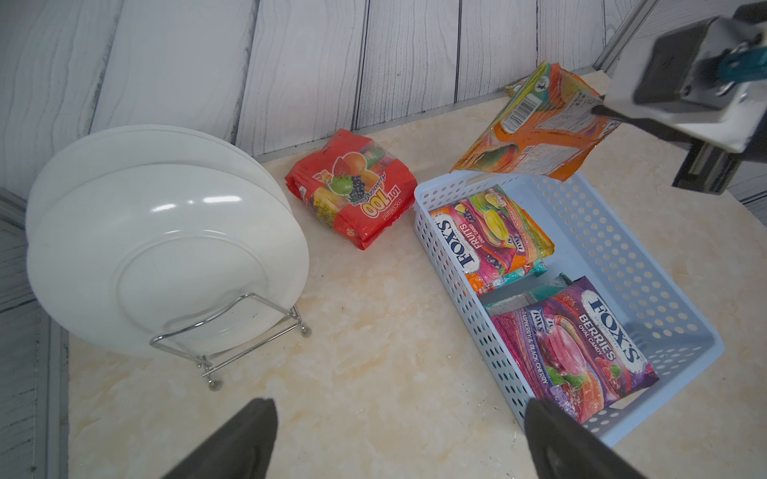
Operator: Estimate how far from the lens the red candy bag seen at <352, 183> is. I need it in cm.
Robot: 39.1 centimeters.
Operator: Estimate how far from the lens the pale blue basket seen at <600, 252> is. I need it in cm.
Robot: 40.2 centimeters.
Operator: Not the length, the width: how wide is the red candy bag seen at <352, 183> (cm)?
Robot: 15.1 centimeters.
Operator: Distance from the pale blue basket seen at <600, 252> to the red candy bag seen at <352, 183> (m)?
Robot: 0.380 meters.
